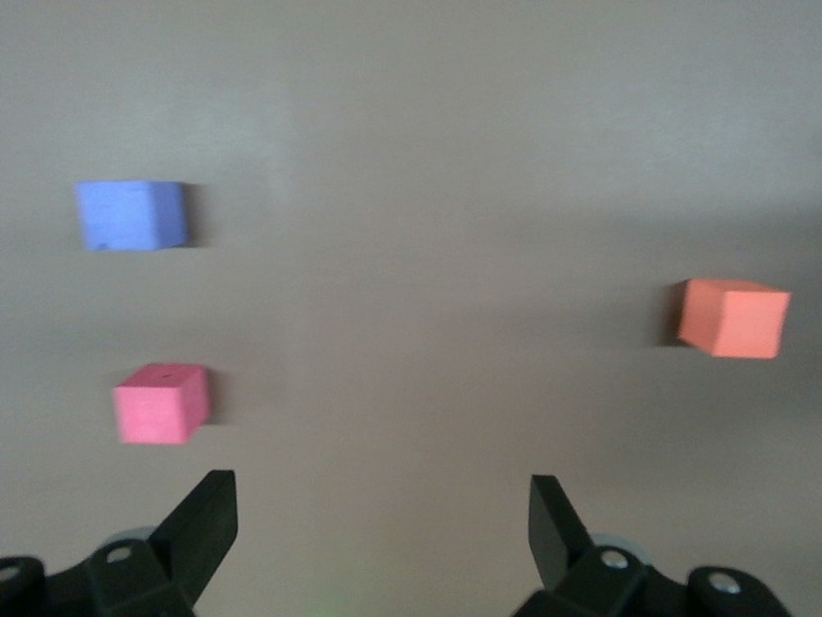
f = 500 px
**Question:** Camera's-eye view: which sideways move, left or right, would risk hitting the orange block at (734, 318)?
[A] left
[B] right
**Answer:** [B]

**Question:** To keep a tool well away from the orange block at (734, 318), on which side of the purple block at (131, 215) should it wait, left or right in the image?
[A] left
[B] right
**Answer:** [A]

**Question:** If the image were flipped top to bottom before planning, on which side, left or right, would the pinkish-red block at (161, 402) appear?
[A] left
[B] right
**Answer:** [A]

